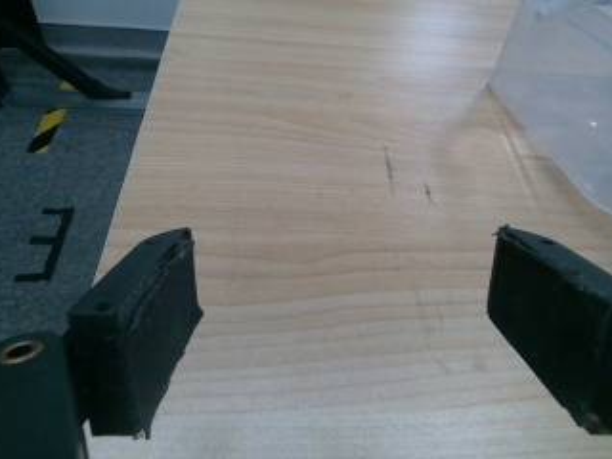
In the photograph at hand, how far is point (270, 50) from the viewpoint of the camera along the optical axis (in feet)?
1.16

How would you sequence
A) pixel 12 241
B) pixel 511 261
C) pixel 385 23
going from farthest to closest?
pixel 12 241 → pixel 385 23 → pixel 511 261

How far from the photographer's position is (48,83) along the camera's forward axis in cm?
134.9

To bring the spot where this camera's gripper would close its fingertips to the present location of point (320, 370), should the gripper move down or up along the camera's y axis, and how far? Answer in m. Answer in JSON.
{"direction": "down", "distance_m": 0.055}

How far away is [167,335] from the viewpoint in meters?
0.08

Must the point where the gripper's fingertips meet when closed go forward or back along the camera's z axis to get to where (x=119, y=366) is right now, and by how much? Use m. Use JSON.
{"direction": "back", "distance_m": 0.047}

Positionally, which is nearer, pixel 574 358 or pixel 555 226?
pixel 574 358

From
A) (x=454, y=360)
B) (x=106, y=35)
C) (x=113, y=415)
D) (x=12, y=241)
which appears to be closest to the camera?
(x=113, y=415)

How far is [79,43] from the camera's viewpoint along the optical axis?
1.50 metres

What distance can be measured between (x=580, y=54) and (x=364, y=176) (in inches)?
6.87

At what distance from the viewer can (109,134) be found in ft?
4.03

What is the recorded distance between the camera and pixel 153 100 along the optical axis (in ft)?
0.95

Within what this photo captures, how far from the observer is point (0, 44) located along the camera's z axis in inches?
48.59

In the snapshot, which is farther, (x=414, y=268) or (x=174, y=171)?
(x=174, y=171)

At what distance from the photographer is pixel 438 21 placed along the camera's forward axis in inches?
17.20

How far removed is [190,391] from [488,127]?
0.28 meters

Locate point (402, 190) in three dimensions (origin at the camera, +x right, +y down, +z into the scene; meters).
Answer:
(0.061, -0.025, 0.262)

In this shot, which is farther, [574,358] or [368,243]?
[368,243]

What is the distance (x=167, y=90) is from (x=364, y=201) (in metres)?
0.17

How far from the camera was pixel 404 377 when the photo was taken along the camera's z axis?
18.4 cm

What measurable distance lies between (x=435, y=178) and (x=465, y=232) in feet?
0.15

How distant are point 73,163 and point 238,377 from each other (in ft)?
3.83

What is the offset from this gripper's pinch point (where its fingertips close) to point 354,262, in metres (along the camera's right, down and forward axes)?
(0.017, 0.011, 0.108)

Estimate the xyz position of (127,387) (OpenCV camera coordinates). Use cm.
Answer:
(-2.9, 2.6, 6.7)

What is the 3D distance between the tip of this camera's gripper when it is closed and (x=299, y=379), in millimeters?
88

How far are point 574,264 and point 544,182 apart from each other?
0.24 meters

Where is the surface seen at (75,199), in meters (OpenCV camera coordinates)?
(-0.597, -0.077, 1.055)
